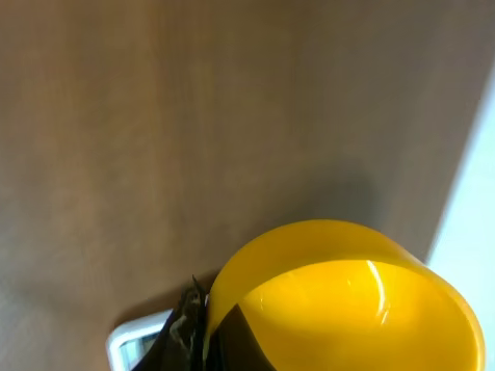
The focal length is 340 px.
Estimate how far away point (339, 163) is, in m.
0.318
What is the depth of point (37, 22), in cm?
16.5
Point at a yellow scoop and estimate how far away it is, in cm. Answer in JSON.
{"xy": [352, 312], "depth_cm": 10.9}
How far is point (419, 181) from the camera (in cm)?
40.6
